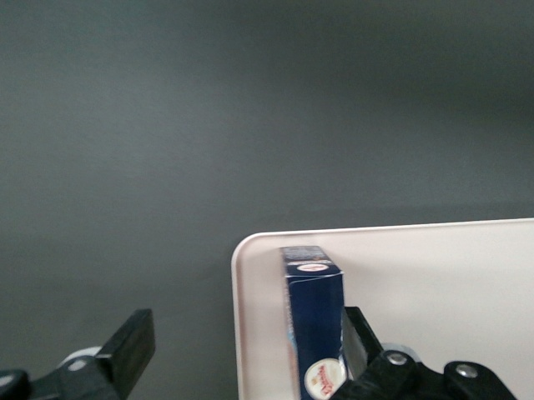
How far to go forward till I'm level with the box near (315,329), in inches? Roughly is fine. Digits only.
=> 3
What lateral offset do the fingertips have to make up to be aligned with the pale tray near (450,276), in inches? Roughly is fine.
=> 9 to the right
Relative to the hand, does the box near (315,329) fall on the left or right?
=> right
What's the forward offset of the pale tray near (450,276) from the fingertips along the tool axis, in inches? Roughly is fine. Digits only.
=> 8
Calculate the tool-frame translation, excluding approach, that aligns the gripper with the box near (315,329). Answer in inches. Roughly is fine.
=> 2 to the right, 2 down
